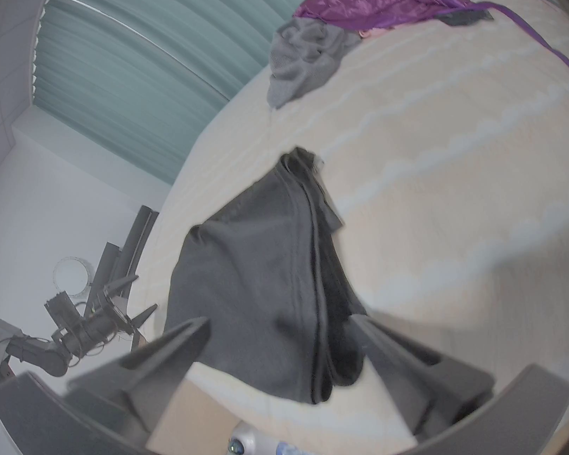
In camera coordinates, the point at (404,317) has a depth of 8.6 cm.
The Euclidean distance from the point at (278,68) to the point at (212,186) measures 28.6 cm.
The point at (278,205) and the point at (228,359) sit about 16.2 cm from each other.
